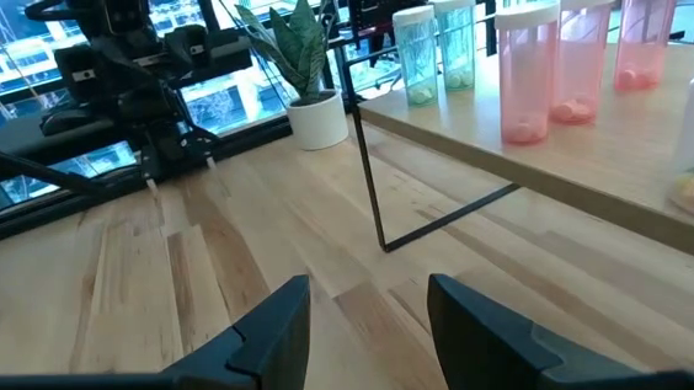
nearer jaws the pink medicine bottle at pixel (642, 67) vs the white cap at pixel (524, 20) = the white cap
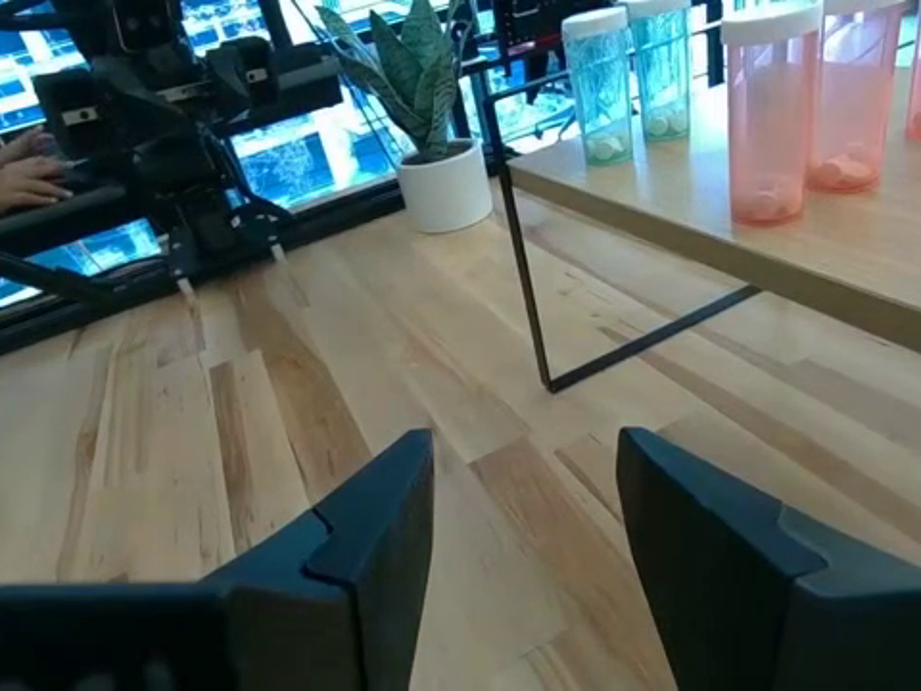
nearer jaws the pink medicine bottle at pixel (854, 37) vs the white cap at pixel (764, 31) = the white cap
